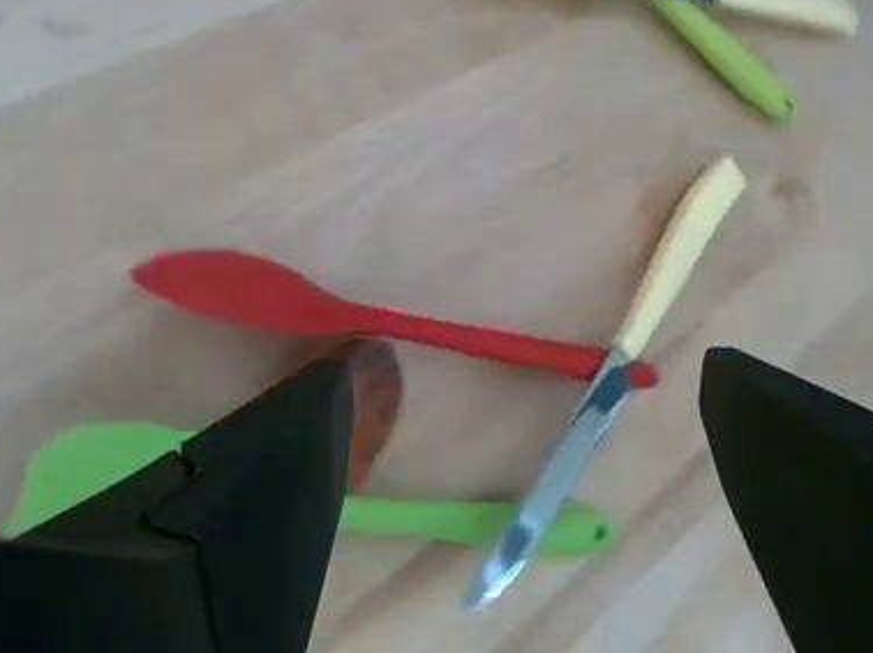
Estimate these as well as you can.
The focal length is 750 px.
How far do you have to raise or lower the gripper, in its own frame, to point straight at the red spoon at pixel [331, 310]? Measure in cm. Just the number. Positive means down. 4.6
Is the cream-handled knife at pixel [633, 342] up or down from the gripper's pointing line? down
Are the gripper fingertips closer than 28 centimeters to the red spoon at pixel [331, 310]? yep
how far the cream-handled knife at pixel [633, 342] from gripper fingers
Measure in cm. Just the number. 18.8
